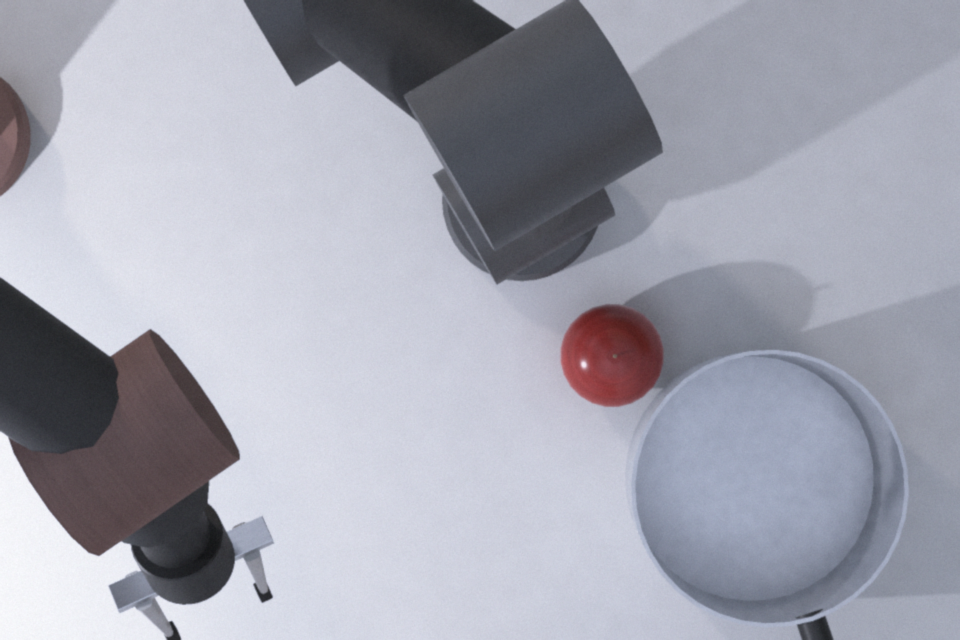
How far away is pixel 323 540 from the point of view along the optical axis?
1756 mm

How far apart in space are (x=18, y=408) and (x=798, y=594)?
0.743 metres

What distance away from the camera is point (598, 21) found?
1.757 meters

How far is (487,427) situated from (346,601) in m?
0.172

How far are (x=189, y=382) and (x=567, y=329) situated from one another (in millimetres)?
507

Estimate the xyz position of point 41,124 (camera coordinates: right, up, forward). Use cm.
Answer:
(-33.8, 15.1, 175.7)

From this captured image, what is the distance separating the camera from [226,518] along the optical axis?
1.756 metres

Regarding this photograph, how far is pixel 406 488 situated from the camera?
175.6 centimetres

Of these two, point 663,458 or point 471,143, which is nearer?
point 471,143

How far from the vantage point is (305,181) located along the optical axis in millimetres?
1757

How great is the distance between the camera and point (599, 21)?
1.757 metres

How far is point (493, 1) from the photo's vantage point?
1757 mm

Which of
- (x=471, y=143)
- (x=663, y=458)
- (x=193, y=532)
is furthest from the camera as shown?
(x=663, y=458)

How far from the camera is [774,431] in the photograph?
175.2cm

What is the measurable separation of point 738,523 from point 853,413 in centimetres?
12.2

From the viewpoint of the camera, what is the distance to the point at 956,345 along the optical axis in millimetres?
1756

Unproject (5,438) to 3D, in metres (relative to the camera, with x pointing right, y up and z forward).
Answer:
(-0.366, -0.091, 1.756)

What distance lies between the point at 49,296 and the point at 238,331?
0.486 feet

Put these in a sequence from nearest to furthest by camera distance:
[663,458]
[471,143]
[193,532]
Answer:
[471,143], [193,532], [663,458]

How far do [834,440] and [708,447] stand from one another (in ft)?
0.318

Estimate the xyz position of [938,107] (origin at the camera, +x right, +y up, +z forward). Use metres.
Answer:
(0.354, 0.164, 1.757)

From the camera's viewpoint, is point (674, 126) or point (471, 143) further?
point (674, 126)

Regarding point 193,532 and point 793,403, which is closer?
point 193,532
